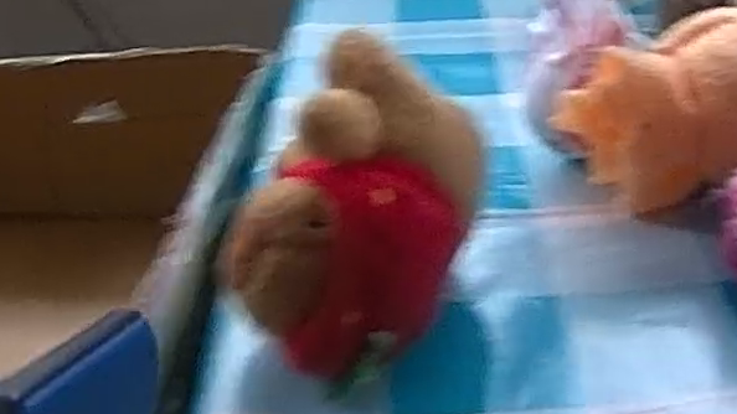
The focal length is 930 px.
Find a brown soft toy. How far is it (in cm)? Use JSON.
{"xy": [339, 254], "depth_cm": 24.6}
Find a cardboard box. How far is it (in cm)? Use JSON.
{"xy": [8, 205], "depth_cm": 51.7}
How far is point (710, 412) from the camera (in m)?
0.243
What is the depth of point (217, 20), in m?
1.213
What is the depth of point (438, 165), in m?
0.273
